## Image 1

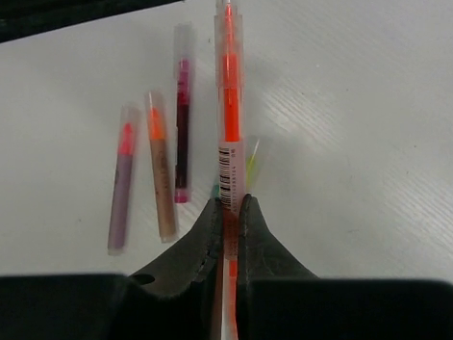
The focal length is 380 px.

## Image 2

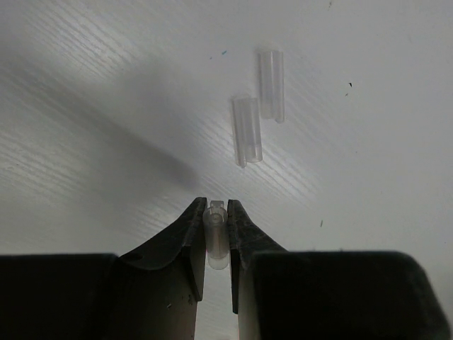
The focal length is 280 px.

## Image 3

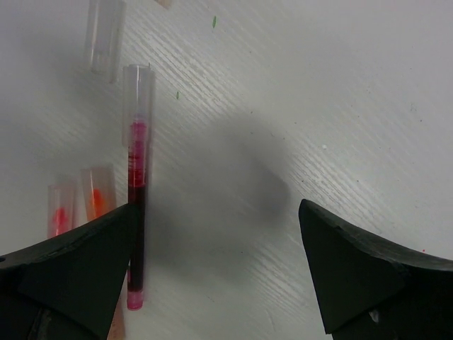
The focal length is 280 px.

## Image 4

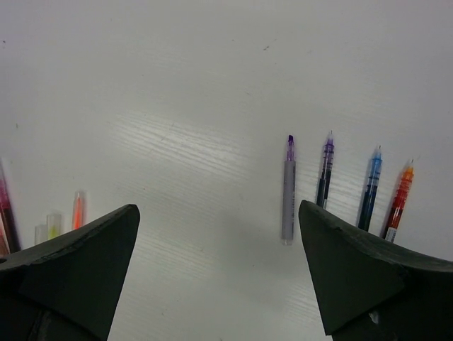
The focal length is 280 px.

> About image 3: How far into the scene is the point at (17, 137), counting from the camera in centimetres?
15.3
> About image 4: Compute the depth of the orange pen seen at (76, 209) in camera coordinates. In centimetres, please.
31.1
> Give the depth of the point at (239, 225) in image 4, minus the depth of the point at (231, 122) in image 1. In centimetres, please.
14.5
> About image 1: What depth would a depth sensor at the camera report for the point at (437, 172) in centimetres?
25.1
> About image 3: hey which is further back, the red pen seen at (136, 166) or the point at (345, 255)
red pen seen at (136, 166)
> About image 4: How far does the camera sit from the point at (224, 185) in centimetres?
28.4
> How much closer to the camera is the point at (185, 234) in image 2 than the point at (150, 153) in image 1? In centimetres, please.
21.2
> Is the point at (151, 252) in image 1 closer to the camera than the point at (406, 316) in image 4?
No
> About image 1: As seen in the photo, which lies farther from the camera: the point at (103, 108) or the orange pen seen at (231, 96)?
point at (103, 108)
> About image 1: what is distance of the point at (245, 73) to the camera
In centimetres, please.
28.8
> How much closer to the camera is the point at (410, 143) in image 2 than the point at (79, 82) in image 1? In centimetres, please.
9.8
